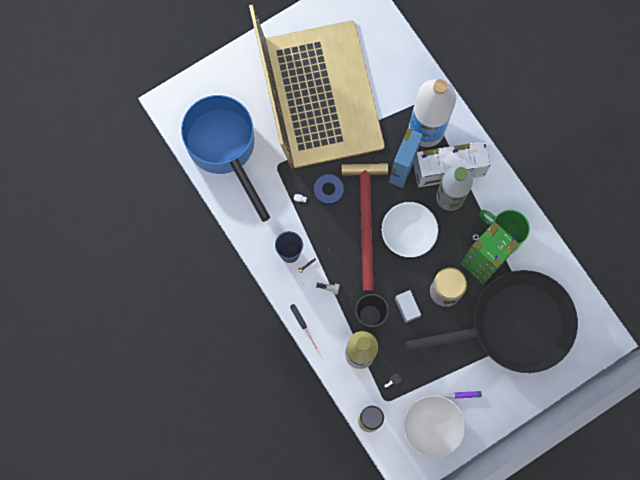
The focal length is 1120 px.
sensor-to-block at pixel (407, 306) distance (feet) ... 8.5
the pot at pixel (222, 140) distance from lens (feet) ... 8.9
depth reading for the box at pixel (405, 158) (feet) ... 8.3
